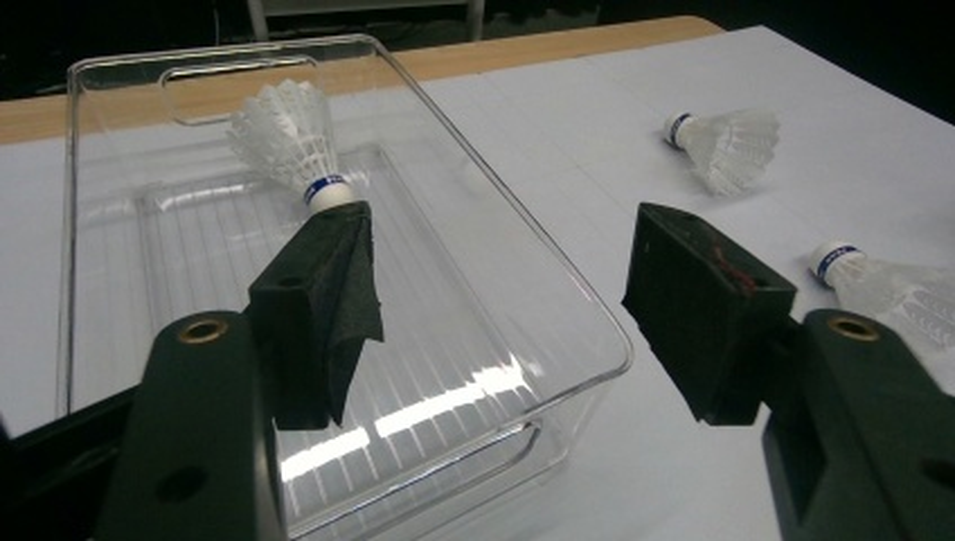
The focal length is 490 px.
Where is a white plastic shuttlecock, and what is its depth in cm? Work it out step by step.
Position in the image: (728, 140)
Edges: (720, 115), (725, 194)
Span in the image = sqrt((725 - 720)^2 + (194 - 115)^2) = 79 px
Physical span ≈ 5.7 cm
Distance = focal length * physical span / span in the image = 490 * 5.7 / 79 = 35.4 cm
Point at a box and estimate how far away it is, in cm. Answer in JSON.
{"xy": [489, 368], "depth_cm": 23.7}
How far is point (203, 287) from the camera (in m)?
0.25
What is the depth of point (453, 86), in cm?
42.0
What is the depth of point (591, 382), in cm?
14.9
